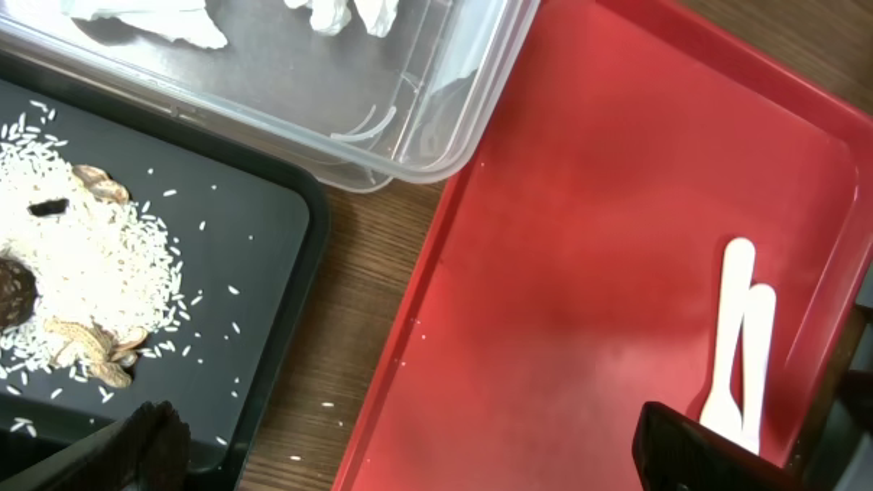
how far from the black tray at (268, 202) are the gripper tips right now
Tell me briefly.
Measured from the fingertips, the black tray at (268, 202) is 183 millimetres away.
